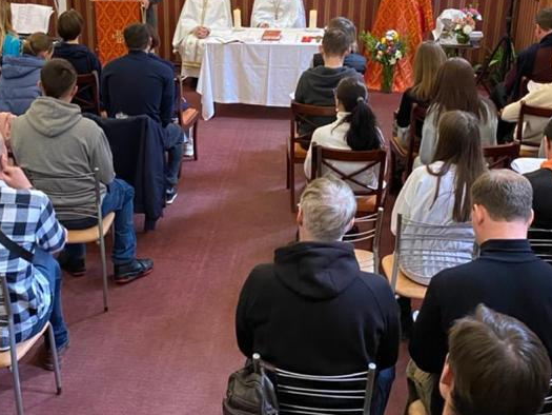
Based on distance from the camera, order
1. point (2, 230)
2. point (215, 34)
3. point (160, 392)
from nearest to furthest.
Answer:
point (2, 230) < point (160, 392) < point (215, 34)

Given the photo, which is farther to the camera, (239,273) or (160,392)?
(239,273)

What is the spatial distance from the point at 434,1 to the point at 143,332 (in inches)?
248

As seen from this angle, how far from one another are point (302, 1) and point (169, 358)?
5.93 m

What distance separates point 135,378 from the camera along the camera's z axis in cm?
349

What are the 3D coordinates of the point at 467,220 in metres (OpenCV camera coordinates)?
(0.77, 0.05, 3.28)

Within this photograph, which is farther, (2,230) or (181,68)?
(181,68)

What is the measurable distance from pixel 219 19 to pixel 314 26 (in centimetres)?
102

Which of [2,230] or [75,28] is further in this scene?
[75,28]

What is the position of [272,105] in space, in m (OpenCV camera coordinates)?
(-0.03, -0.92, 7.12)

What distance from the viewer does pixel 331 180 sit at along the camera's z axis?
8.14 ft

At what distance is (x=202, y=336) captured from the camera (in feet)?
12.6

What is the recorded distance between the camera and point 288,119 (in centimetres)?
728

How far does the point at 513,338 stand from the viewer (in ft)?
5.25

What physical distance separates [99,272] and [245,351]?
215 cm

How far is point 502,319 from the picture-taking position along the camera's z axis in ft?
5.56

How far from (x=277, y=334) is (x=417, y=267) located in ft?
3.84

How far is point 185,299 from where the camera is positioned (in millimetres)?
4168

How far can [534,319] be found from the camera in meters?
2.35

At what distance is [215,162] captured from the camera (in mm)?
6146

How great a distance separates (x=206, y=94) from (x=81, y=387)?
153 inches

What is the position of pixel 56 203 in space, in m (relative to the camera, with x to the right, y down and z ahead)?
(-1.10, -0.02, 3.84)

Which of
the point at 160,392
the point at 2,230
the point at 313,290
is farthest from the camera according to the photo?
the point at 160,392
